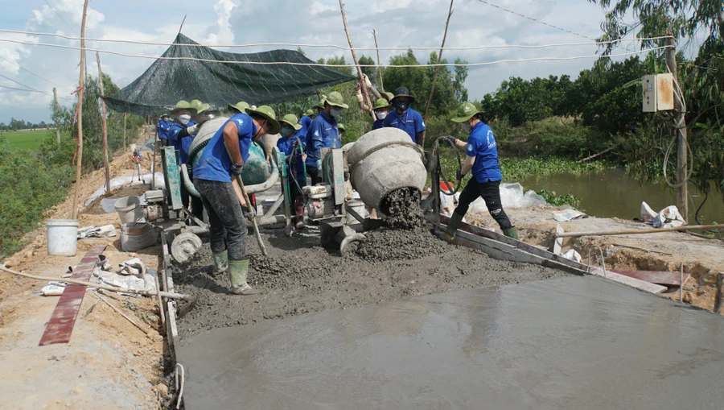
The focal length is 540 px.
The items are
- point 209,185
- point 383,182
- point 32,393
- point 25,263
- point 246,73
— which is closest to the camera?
point 32,393

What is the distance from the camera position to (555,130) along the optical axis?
86.5 feet

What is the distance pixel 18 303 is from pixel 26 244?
5185 millimetres

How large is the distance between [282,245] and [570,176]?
15911 millimetres

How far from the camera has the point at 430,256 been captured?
18.0 feet

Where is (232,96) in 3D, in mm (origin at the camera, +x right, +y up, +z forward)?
(-2377, 1987, 9836)

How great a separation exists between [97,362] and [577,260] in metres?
4.67

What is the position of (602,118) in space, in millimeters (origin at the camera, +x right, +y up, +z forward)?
(11211, 4056, 25094)

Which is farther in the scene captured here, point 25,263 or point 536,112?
point 536,112

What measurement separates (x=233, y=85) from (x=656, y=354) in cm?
845

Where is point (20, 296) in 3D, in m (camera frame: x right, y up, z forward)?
(-3.09, -0.82, 4.87)

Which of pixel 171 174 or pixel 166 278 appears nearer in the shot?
pixel 166 278

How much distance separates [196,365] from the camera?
10.8 ft

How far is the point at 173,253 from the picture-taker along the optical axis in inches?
221

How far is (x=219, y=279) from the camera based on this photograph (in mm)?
5098

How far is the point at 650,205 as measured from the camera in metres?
12.2

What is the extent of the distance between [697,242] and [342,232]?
13.0 feet

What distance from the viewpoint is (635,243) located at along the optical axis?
599 cm

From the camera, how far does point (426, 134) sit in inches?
1296

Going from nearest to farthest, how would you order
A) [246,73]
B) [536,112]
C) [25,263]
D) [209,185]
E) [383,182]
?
1. [209,185]
2. [383,182]
3. [25,263]
4. [246,73]
5. [536,112]

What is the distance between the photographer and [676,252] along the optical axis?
5484 millimetres

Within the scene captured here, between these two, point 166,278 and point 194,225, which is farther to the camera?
point 194,225

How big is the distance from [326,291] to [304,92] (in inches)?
244
